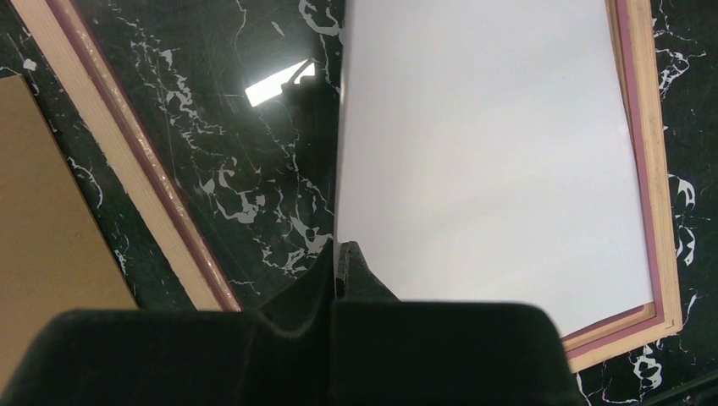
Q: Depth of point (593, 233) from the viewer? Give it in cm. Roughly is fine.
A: ~28cm
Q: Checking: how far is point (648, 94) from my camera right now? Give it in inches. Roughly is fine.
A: ~9in
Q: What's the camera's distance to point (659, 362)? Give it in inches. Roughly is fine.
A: ~13in
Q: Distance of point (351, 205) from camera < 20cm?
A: No
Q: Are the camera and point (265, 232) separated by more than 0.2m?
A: Yes
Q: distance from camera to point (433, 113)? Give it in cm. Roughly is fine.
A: ~24cm
